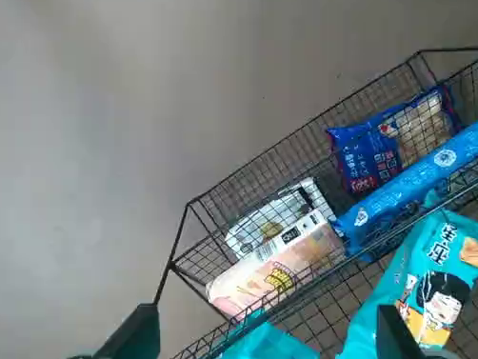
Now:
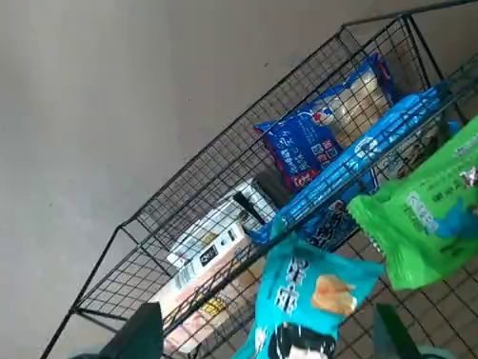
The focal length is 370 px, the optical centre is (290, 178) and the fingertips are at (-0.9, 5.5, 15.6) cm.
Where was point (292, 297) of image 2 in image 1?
[445, 251]
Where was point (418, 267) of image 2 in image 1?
out of view
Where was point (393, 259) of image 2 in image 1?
out of view
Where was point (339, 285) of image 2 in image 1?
out of view
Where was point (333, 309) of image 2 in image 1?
[475, 264]
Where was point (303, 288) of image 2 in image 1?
[453, 245]
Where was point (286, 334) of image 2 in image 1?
[432, 281]
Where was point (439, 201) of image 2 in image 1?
out of view
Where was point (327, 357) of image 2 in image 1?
[460, 304]
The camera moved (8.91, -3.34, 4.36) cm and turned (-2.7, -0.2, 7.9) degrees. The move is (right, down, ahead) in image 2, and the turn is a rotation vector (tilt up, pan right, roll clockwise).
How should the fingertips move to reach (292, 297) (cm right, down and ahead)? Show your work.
Match in image 1: (445, 251)
Lens distortion: small
Corrected for the turn = (445, 251) rotated by (2.7, 0.2, -7.9) degrees = (453, 211)
Shift in x = 453 - 292 = 161 px
Pixels from centre = 453 - 290 = 163 px
Depth = (focal length * move right - pixels from centre * move ahead) / shift = (370 * 8.91 - 163 * 4.36) / 161 = (3296.7 - 710.68) / 161 = 2586.02 / 161 = 16.1 cm
Right of the camera = (x - centre x) * depth / focal length = (292 - 290) * 16.1 / 370 = 0.1 cm
Down from the camera = (y - centre y) * depth / focal length = (297 - 178) * 16.1 / 370 = 5.2 cm
From the fingertips = (right, down, depth) - fingertips = (0.1, 5.2, 16.1) - (-0.9, 5.5, 15.6) = (1.0, -0.3, 0.5) cm
Between the fingers? maybe
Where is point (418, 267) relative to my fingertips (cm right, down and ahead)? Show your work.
Match in image 1: out of view, so can't triangulate
Depth by eye ≈ 17.4 cm
Right of the camera = (x - centre x) * depth / focal length = (418 - 290) * 17.4 / 370 = 6.0 cm
Down from the camera = (y - centre y) * depth / focal length = (267 - 178) * 17.4 / 370 = 4.2 cm
From the fingertips = (right, down, depth) - fingertips = (6.0, 4.2, 17.4) - (-0.9, 5.5, 15.6) = (6.9, -1.3, 1.8) cm
Between the fingers? no
